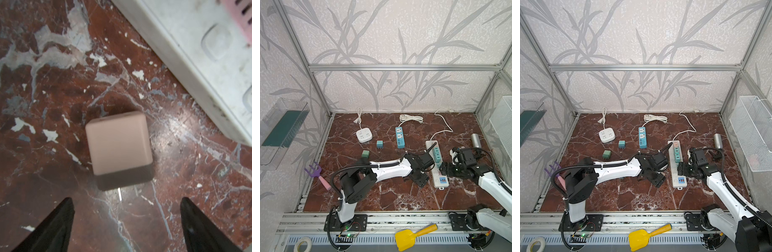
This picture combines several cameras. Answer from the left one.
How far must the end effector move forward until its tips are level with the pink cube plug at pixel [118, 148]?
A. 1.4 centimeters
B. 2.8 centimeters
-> A
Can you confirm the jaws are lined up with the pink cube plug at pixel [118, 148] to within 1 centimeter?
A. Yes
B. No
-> B
